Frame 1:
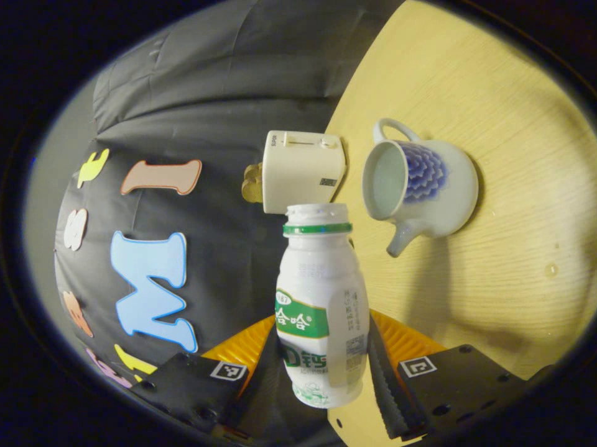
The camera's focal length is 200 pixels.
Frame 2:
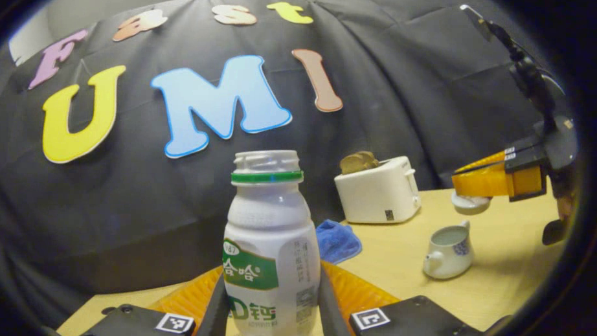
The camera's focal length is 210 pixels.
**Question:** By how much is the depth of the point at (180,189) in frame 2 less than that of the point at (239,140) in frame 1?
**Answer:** 17.3 cm

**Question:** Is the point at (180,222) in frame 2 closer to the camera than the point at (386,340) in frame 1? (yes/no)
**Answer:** no

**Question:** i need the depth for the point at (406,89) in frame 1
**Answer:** approximately 18.2 cm

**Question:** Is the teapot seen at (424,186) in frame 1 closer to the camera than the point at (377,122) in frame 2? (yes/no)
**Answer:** yes

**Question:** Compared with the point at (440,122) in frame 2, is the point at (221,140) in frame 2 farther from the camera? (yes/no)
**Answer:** no

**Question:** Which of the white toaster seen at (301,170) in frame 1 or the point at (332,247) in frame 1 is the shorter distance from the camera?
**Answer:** the point at (332,247) in frame 1

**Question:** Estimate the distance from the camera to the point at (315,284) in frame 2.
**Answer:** approximately 10.0 cm

